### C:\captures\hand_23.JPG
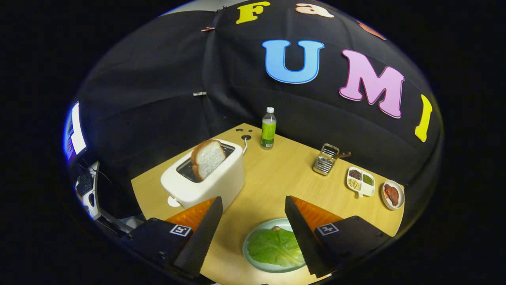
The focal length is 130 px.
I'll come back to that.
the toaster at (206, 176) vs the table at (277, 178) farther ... The table.
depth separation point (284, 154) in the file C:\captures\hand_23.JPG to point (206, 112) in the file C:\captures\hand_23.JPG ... 323 mm.
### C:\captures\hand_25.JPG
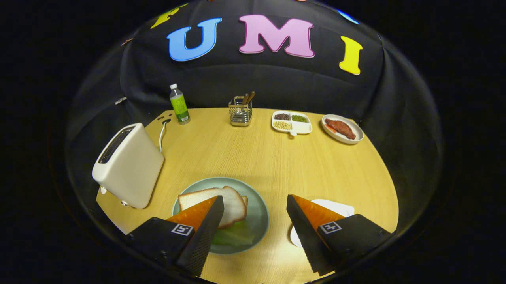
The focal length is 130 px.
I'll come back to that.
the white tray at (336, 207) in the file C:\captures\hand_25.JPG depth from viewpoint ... 234 mm.
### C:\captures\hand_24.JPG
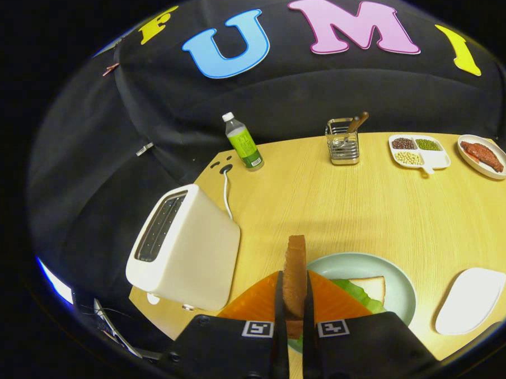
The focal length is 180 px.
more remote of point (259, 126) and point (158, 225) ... Point (259, 126).
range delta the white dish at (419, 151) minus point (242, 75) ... -220 mm.
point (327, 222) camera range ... 324 mm.
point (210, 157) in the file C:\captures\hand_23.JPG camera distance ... 258 mm.
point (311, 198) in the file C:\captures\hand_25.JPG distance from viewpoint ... 270 mm.
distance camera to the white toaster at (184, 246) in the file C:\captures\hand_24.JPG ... 226 mm.
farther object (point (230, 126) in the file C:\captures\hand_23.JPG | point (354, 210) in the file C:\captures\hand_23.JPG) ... Point (230, 126) in the file C:\captures\hand_23.JPG.
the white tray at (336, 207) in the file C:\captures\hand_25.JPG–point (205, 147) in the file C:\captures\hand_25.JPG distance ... 433 mm.
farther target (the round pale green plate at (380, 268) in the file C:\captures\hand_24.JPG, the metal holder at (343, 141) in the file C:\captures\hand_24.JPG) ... The metal holder.
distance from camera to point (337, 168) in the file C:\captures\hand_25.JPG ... 329 mm.
